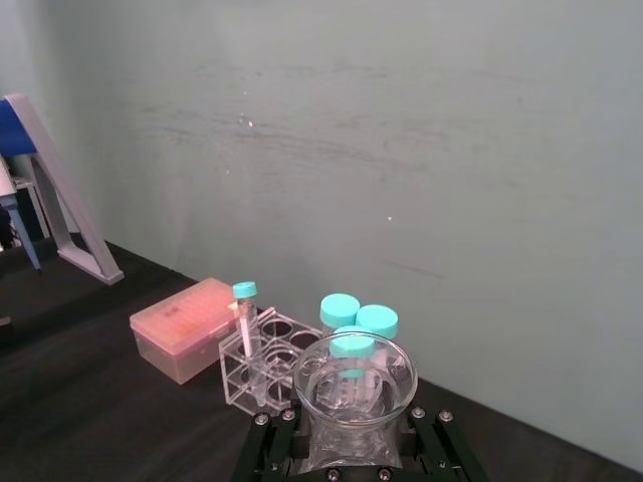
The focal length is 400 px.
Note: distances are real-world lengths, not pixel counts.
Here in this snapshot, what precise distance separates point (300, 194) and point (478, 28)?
0.425 metres

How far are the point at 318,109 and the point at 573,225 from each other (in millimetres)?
449

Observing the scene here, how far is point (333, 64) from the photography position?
669 millimetres

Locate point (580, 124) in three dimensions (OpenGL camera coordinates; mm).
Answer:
(334, 152, -505)

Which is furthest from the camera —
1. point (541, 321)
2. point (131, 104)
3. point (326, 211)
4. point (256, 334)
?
point (131, 104)

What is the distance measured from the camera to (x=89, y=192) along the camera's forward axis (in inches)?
52.75

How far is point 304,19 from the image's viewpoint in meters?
0.667

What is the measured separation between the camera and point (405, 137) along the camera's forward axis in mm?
643

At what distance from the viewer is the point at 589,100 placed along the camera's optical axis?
0.491 metres

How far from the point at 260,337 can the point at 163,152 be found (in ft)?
2.615

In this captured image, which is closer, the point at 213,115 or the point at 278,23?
the point at 278,23

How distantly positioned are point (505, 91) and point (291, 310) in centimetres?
65.0

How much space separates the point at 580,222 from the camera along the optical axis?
1.788 feet

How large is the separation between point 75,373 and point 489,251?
1.949 ft

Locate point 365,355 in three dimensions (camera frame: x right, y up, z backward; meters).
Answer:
(0.017, -0.043, -0.149)

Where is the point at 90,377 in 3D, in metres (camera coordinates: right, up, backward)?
(-0.256, -0.151, -0.437)

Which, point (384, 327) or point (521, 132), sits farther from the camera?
point (521, 132)

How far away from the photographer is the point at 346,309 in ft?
1.097

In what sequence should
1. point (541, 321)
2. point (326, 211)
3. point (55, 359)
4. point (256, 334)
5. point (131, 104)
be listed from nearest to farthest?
point (256, 334) < point (55, 359) < point (541, 321) < point (326, 211) < point (131, 104)

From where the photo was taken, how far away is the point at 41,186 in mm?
614

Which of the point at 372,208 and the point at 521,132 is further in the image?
the point at 372,208

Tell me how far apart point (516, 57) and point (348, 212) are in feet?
1.212

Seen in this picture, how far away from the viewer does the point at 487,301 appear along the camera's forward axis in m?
0.665
